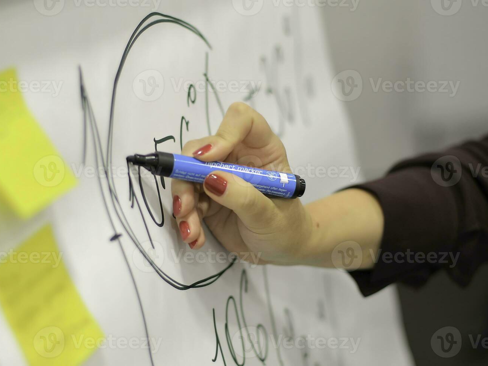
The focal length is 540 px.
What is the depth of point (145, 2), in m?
0.45
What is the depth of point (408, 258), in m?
0.62
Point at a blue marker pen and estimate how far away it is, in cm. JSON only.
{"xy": [205, 169], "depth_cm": 42.1}
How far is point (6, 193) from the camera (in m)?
0.34
